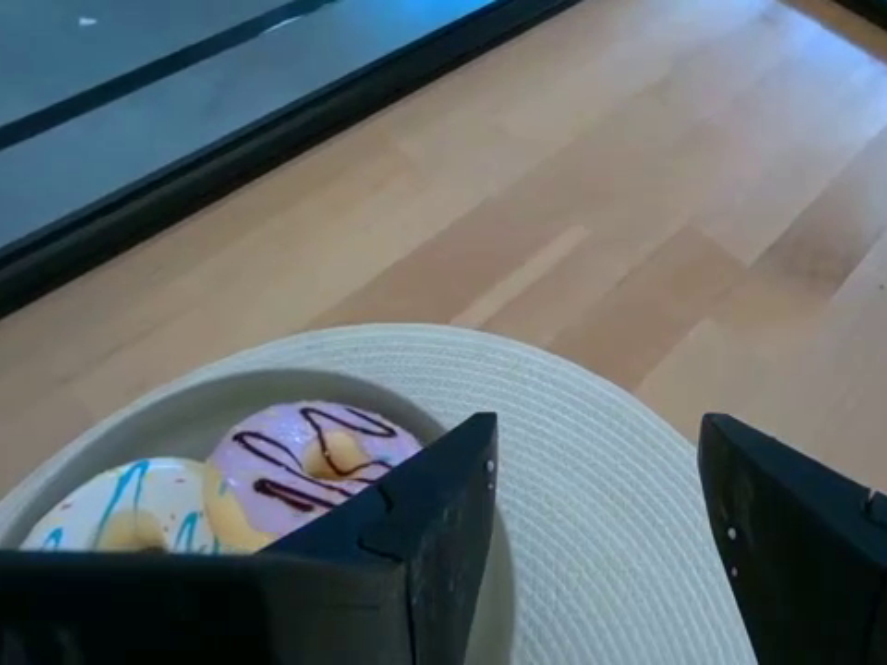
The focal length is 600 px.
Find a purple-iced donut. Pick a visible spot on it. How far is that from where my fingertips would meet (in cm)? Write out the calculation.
Where the fingertips would meet: pixel (585, 443), depth ≈ 11.0 cm
Purple-iced donut: pixel (309, 451), depth ≈ 22.0 cm
Forward = object depth - fingertip depth = 22.0 - 11.0 = 11.0 cm
Right of the fingertips ≈ -9.1 cm
Down from the fingertips ≈ 2.3 cm
Straight-line distance = sqrt(forward^2 + right^2 + down^2) = sqrt(11.0^2 + (-9.1)^2 + 2.3^2) = 14.5 cm
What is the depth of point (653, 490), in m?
0.283
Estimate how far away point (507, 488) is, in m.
0.272
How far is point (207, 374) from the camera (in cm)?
27.6
